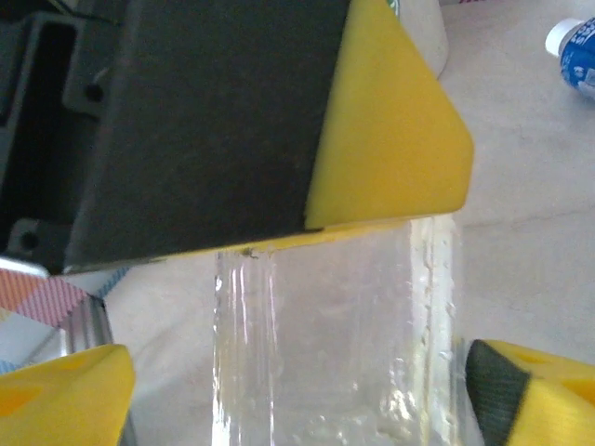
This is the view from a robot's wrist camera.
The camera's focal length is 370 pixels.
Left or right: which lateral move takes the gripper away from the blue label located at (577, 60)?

left

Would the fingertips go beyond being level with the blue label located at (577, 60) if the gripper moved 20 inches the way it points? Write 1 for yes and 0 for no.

1

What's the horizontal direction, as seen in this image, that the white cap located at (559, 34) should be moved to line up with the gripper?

left

